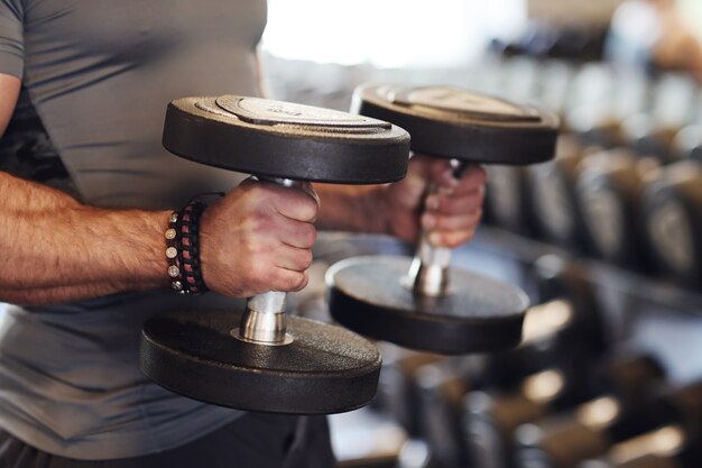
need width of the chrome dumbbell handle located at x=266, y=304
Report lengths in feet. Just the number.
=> 0.1
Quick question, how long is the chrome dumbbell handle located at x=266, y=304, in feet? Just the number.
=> 0.4
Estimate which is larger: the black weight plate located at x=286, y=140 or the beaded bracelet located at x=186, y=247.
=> black weight plate
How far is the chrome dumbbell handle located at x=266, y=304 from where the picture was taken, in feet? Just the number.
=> 4.1
